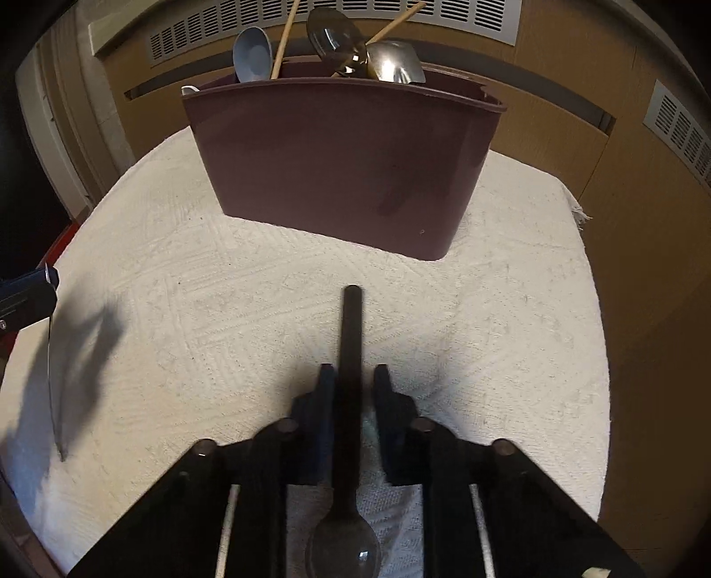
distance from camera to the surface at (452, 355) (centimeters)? 13.4cm
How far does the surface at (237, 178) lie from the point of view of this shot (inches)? 6.2in
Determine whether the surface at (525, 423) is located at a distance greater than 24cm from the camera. no
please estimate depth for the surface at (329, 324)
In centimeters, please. 14.4cm
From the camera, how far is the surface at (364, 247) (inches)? 6.8in
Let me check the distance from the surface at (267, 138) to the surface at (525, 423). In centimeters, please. 20.5cm
